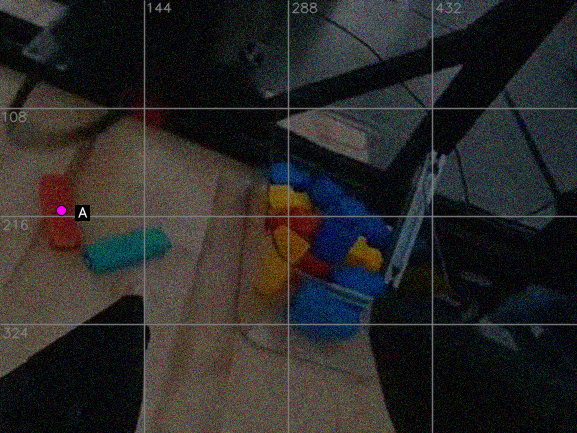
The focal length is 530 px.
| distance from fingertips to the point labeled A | 0.377 m. |
